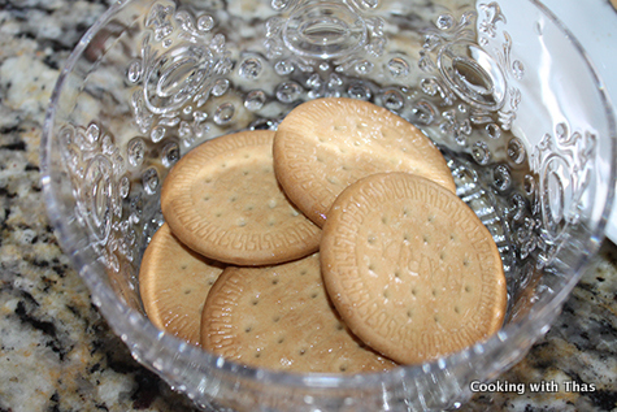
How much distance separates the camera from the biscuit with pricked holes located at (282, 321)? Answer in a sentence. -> The biscuit with pricked holes located at (282, 321) sits 28.2 centimetres from the camera.
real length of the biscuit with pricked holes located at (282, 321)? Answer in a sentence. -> Judging from the image, the biscuit with pricked holes located at (282, 321) is about 6.2 centimetres long.
